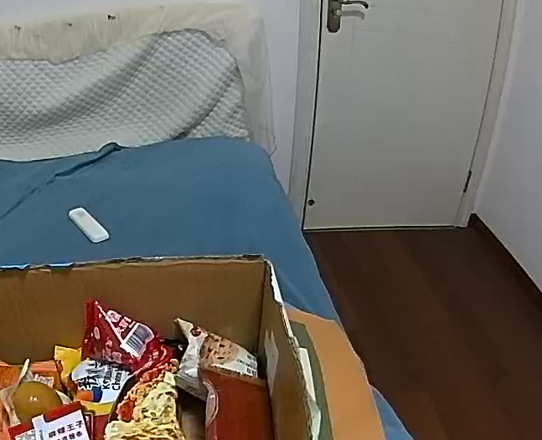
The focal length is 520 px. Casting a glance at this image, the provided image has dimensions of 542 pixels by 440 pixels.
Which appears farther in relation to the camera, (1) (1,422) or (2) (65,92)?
(2) (65,92)

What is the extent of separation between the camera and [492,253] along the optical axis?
89.05 inches

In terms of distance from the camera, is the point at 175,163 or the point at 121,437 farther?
the point at 175,163

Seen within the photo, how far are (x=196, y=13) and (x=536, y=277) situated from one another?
5.321ft

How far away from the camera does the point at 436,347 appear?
1688mm

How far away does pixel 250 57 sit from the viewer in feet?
5.42

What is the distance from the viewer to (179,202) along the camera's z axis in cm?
136.7

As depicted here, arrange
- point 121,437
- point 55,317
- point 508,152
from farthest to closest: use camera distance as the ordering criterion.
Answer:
point 508,152
point 55,317
point 121,437

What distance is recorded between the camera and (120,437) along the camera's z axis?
33.2 cm

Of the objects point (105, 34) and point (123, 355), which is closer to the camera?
point (123, 355)

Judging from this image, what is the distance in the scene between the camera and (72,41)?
1.49 metres

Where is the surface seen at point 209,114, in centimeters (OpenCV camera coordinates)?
(-18.9, -35.5, 169.6)

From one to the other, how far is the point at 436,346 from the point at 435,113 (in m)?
0.93

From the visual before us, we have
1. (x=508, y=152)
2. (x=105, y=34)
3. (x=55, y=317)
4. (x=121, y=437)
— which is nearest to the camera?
(x=121, y=437)

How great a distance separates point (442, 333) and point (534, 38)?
4.015 ft

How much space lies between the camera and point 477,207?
233.0cm

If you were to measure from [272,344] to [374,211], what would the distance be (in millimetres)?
1910

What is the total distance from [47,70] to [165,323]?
1.34 meters

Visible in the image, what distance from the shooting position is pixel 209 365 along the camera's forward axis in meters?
0.38

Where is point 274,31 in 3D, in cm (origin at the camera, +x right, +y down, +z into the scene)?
(3.9, -65.4, 171.1)

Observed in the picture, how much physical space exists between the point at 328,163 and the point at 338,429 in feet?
5.68

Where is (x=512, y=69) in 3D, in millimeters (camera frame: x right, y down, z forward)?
(1031, -676, 1956)

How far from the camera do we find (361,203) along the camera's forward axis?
2.20 m
